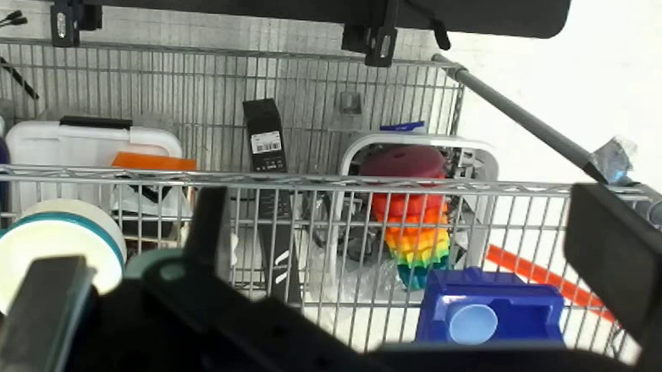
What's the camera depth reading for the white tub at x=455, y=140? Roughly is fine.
116 cm
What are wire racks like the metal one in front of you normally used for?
They are normally used for storing and organising items.
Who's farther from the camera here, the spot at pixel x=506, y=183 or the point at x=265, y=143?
the point at x=265, y=143
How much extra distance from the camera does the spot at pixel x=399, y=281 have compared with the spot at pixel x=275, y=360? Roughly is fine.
107 cm
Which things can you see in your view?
Wire racks, white bins, a rainbow-coloured item, a blue plastic object, a black box
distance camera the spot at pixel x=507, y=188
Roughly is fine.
70 cm
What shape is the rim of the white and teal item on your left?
Its rim is round.
